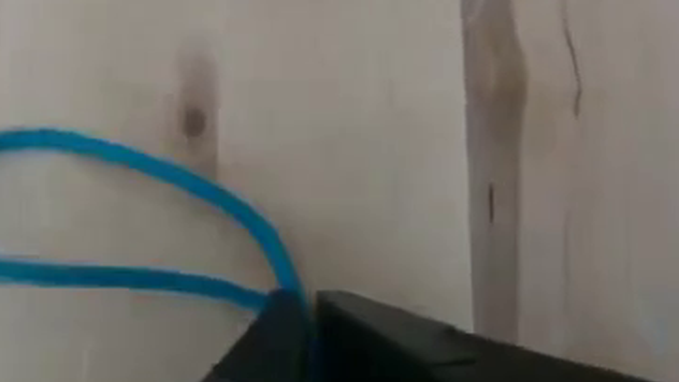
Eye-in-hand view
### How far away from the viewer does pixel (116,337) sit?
8.0 cm

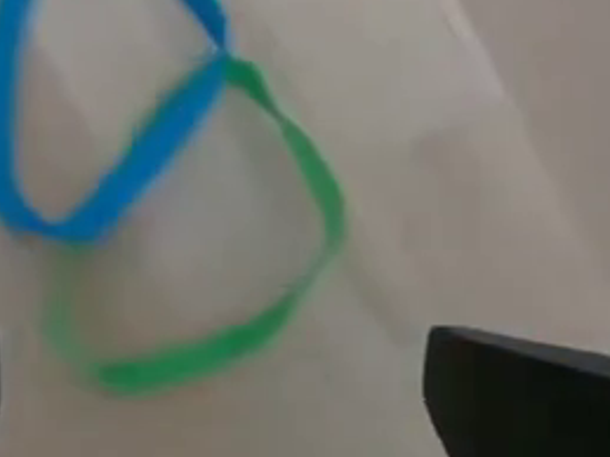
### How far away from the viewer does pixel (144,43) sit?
14.9 cm

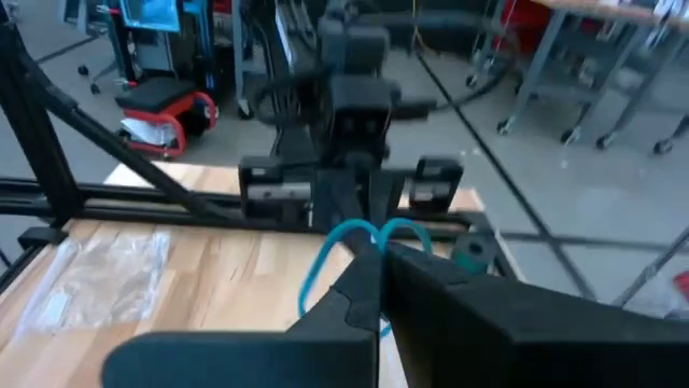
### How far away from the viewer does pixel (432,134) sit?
269.1 cm

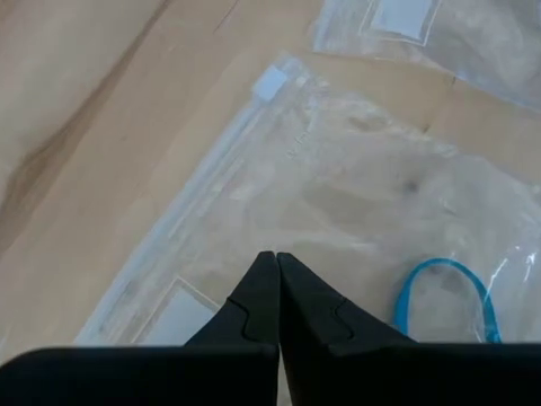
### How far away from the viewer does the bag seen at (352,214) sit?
14.4 cm

